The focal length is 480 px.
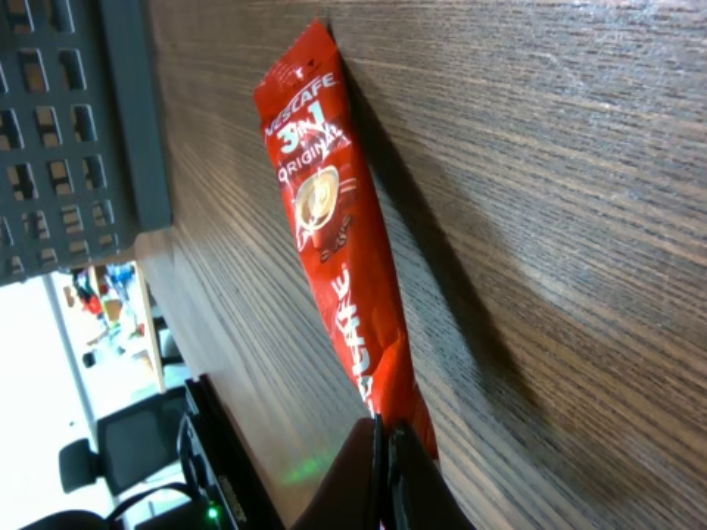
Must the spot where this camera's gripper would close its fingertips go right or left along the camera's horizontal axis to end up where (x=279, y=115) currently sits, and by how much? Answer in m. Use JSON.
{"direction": "left", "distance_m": 0.028}

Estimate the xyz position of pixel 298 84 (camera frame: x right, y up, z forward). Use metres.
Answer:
(-0.016, 0.053, 0.140)

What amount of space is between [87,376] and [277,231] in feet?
8.545

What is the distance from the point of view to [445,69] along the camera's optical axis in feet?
0.340

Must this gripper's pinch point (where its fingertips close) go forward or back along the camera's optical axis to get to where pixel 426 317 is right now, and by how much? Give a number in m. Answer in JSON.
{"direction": "forward", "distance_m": 0.036}

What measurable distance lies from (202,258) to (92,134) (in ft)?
0.391

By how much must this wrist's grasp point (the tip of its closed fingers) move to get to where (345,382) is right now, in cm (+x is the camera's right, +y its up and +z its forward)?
(-0.9, -1.1, 9.2)

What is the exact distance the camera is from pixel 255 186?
22.7 cm

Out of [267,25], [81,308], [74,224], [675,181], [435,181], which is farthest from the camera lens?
[81,308]

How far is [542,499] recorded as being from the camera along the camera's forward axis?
10.7 cm

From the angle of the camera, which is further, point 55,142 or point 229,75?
point 55,142

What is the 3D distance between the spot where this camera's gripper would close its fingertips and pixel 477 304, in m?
0.039

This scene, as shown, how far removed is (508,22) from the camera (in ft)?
0.285

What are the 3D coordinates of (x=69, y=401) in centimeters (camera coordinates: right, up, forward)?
(-149.5, -72.2, 261.4)

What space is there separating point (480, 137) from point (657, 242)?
42mm

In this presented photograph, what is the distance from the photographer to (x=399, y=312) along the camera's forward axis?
0.369ft

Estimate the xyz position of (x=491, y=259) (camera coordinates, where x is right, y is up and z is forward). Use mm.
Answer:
(31, 1, 104)

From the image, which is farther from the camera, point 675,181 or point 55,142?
point 55,142

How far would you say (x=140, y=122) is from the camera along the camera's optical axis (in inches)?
14.74

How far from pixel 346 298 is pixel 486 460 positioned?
56mm

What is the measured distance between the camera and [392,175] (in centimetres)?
13.0

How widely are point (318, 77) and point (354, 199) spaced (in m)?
0.041

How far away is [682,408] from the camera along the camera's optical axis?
0.243 ft

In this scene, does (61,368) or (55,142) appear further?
(61,368)

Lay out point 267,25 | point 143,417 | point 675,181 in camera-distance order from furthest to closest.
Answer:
point 143,417, point 267,25, point 675,181

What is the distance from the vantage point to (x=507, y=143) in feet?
0.306

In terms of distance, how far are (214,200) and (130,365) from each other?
2231mm
